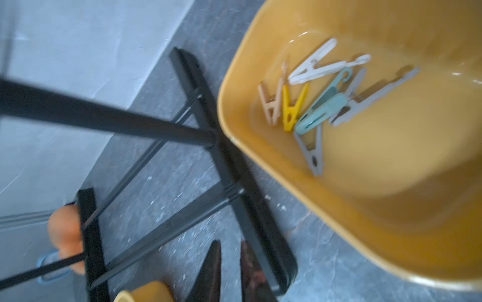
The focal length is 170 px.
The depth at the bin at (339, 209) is 16.0 cm.
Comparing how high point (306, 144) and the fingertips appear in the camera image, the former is higher.
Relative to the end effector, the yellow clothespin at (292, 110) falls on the right.
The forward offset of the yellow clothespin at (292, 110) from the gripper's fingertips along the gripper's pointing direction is 14.4 cm.
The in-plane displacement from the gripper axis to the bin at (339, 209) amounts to 10.1 cm to the right and 2.9 cm down.
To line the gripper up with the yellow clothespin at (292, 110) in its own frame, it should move 7.2 cm to the right and 3.8 cm up.
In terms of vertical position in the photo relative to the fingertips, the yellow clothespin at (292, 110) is further up.
